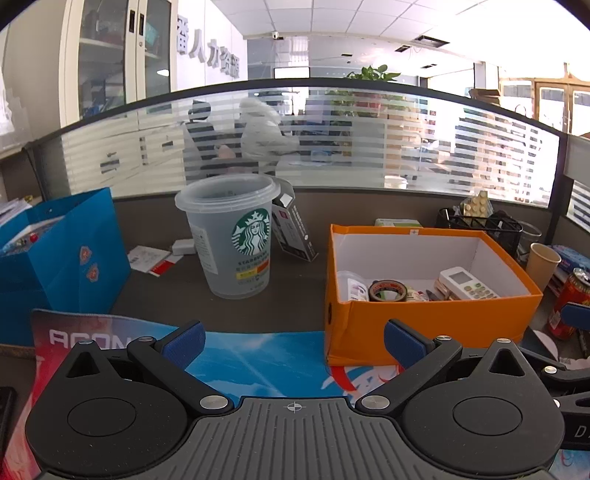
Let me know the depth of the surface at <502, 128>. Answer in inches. 17.2 inches
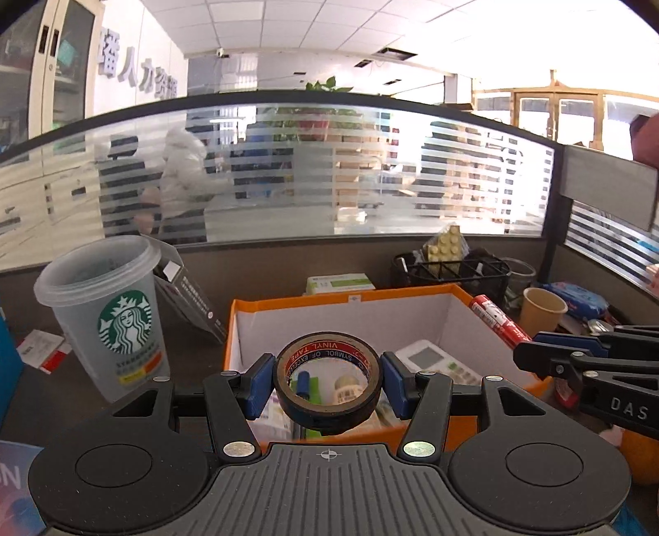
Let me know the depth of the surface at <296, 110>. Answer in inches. 14.8 inches
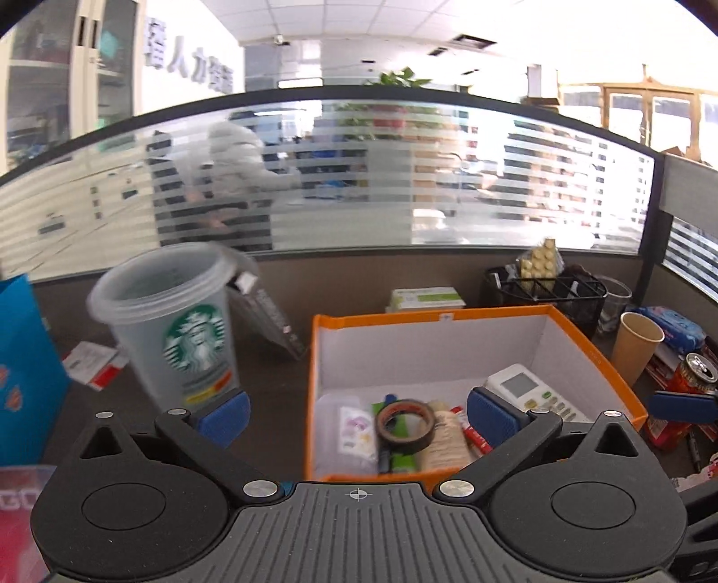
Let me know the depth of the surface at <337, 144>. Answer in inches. 15.0 inches
